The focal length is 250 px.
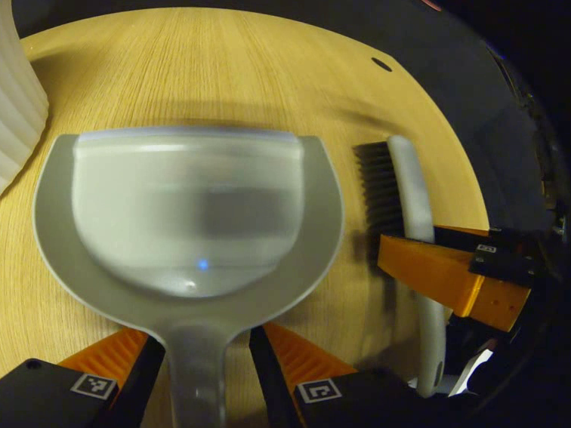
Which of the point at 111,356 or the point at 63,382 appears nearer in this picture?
the point at 63,382

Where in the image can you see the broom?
(408, 194)

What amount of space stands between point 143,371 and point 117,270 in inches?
3.13

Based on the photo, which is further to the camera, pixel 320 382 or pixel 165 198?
pixel 165 198

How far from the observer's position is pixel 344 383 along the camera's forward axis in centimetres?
7.4

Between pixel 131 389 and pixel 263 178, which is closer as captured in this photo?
pixel 131 389

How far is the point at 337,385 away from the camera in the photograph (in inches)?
2.86

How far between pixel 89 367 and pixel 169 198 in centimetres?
12.4

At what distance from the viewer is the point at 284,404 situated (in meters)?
0.066

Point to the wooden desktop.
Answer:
(208, 65)

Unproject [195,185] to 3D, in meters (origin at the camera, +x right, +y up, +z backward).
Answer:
(-0.058, 0.022, -0.151)

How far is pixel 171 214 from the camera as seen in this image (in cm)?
14.2

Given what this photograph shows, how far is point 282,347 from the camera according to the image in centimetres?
10.6

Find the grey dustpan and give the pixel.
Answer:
(189, 207)

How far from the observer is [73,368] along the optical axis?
0.051 meters

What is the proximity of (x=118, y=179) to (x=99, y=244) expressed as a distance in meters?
0.052

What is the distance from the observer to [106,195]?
0.415 ft

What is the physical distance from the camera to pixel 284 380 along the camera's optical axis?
0.263 feet

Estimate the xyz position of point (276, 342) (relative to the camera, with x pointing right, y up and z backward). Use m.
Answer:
(0.000, -0.075, -0.111)
